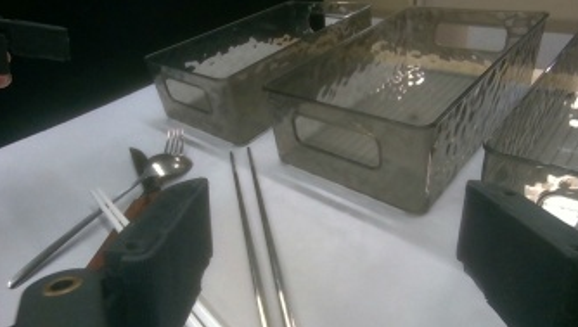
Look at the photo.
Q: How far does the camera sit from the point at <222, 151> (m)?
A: 0.396 m
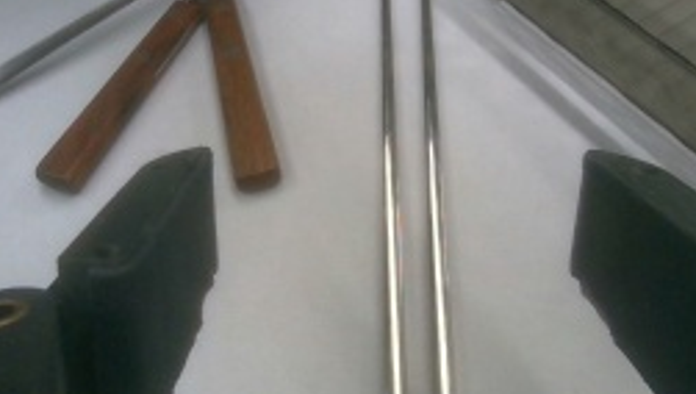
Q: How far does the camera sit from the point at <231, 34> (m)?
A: 0.239 m
